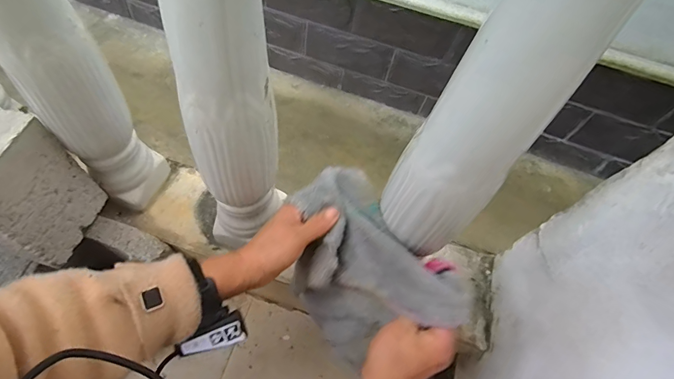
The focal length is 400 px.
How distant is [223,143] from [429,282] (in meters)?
0.239

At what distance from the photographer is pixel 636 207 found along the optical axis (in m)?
0.391

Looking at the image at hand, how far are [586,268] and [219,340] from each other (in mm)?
377

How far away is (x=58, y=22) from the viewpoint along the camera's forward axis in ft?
1.125

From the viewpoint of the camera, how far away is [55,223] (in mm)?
487

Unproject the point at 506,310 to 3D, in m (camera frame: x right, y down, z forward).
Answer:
(0.223, 0.160, 0.569)

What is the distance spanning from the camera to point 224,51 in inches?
11.13

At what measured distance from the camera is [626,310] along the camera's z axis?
36.7 centimetres

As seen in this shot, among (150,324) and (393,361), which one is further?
(393,361)

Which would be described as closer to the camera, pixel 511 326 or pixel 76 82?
pixel 76 82

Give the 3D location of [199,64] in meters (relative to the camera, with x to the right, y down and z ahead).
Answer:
(-0.108, -0.098, 0.294)

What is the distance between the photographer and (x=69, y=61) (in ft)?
1.225

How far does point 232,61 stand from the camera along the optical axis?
29.3cm

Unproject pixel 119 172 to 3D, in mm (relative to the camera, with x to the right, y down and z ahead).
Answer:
(-319, -26, 548)

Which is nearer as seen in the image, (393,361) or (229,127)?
(229,127)

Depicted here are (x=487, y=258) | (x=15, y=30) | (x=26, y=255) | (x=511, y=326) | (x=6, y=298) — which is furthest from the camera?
(x=487, y=258)

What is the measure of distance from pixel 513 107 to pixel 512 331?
0.372m

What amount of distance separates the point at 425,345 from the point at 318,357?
36.5 cm

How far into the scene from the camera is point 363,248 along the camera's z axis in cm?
43.9

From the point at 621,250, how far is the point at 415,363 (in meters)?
0.213

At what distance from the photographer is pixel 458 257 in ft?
2.190

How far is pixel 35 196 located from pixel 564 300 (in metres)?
0.610

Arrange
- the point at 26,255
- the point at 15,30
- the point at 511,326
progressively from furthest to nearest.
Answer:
the point at 511,326
the point at 26,255
the point at 15,30
